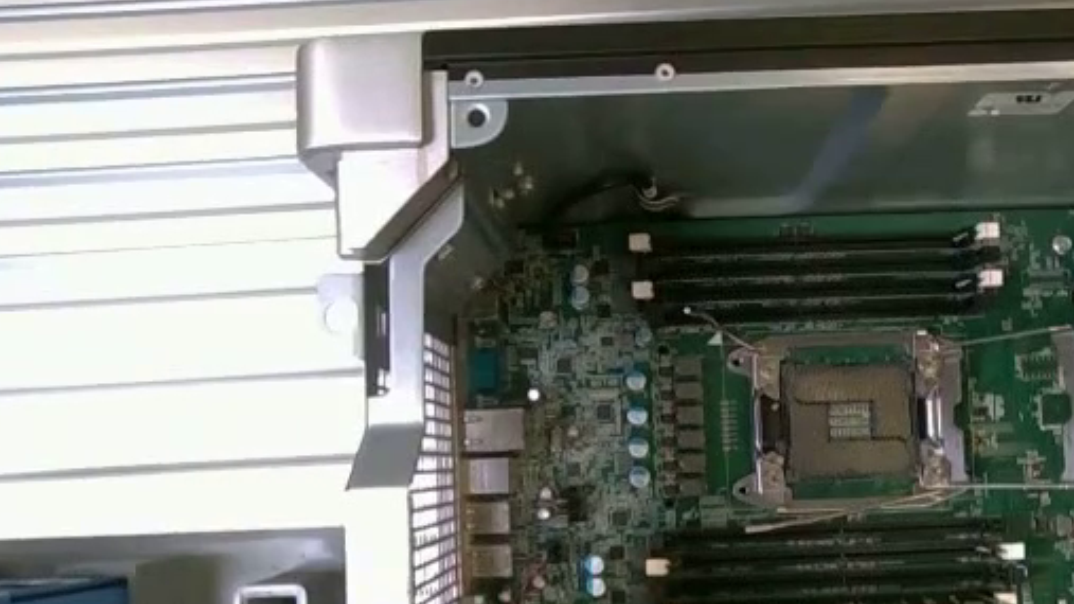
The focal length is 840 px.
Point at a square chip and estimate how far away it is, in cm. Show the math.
Location: (852, 431)
Edge pixels: (790, 422), (912, 417)
Size in pixels = √((912 - 790)² + (422 - 417)²) = 122 px
Actual size ≈ 5.3 cm
Distance from the camera = focal length × actual size / size in pixels = 840 × 5.3 / 122 = 36.5 cm
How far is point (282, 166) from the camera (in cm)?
38.7
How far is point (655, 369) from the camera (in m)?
0.36
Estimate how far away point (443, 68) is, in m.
0.22
